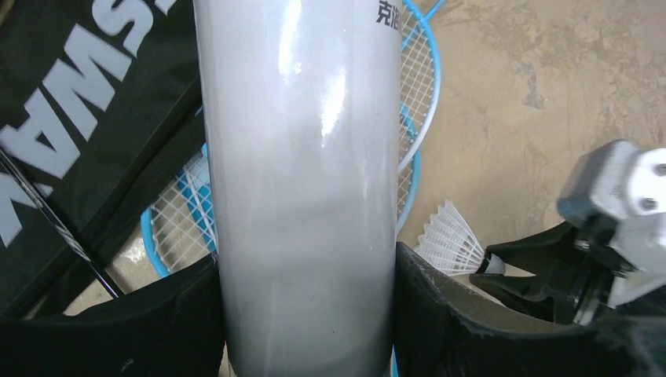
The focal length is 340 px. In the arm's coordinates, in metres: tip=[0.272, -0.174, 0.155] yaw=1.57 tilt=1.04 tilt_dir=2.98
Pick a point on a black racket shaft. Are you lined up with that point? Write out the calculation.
Black racket shaft: pixel (10, 166)
Spot straight below the gripper: (320, 248)
Error right in the image ≈ -0.190 m
Error up in the image ≈ 0.056 m
Image right, in the arm's axes = (cos(yaw), sin(yaw)) = (cos(1.57), sin(1.57)) = (0.001, 1.000)
Image up, in the arm's axes = (-sin(yaw), cos(yaw)) = (-1.000, 0.001)
Move = error right × image right + error up × image up = -0.190 × (0.001, 1.000) + 0.056 × (-1.000, 0.001) = (-0.056, -0.190) m
Goal = tip + move = (0.272, -0.174) + (-0.056, -0.190) = (0.216, -0.364) m
Distance to move = √((-0.056)² + (-0.190)²) = 0.198 m
Lined up (within 0.02 m)? 0.198 ≥ 0.02, so no
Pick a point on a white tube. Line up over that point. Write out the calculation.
White tube: pixel (299, 56)
Spot straight below the gripper: (320, 248)
Error right in the image ≈ -0.023 m
Error up in the image ≈ 0.043 m
Image right, in the arm's axes = (cos(yaw), sin(yaw)) = (cos(1.57), sin(1.57)) = (0.001, 1.000)
Image up, in the arm's axes = (-sin(yaw), cos(yaw)) = (-1.000, 0.001)
Move = error right × image right + error up × image up = -0.023 × (0.001, 1.000) + 0.043 × (-1.000, 0.001) = (-0.043, -0.023) m
Goal = tip + move = (0.272, -0.174) + (-0.043, -0.023) = (0.229, -0.197) m
Distance to move = √((-0.043)² + (-0.023)²) = 0.049 m
Lined up before moving (within 0.02 m)? 0.049 ≥ 0.02, so no
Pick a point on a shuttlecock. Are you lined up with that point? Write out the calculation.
Shuttlecock: pixel (449, 247)
Spot straight below the gripper: (320, 248)
Error right in the image ≈ 0.158 m
Error up in the image ≈ 0.005 m
Image right, in the arm's axes = (cos(yaw), sin(yaw)) = (cos(1.57), sin(1.57)) = (0.001, 1.000)
Image up, in the arm's axes = (-sin(yaw), cos(yaw)) = (-1.000, 0.001)
Move = error right × image right + error up × image up = 0.158 × (0.001, 1.000) + 0.005 × (-1.000, 0.001) = (-0.005, 0.158) m
Goal = tip + move = (0.272, -0.174) + (-0.005, 0.158) = (0.267, -0.016) m
Distance to move = √((-0.005)² + 0.158²) = 0.158 m
Lined up (within 0.02 m)? 0.158 ≥ 0.02, so no
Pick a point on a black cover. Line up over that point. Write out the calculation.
Black cover: pixel (126, 39)
Spot straight below the gripper: (320, 248)
Error right in the image ≈ -0.127 m
Error up in the image ≈ 0.156 m
Image right, in the arm's axes = (cos(yaw), sin(yaw)) = (cos(1.57), sin(1.57)) = (0.001, 1.000)
Image up, in the arm's axes = (-sin(yaw), cos(yaw)) = (-1.000, 0.001)
Move = error right × image right + error up × image up = -0.127 × (0.001, 1.000) + 0.156 × (-1.000, 0.001) = (-0.156, -0.127) m
Goal = tip + move = (0.272, -0.174) + (-0.156, -0.127) = (0.116, -0.301) m
Distance to move = √((-0.156)² + (-0.127)²) = 0.201 m
Lined up before moving (within 0.02 m)? 0.201 ≥ 0.02, so no
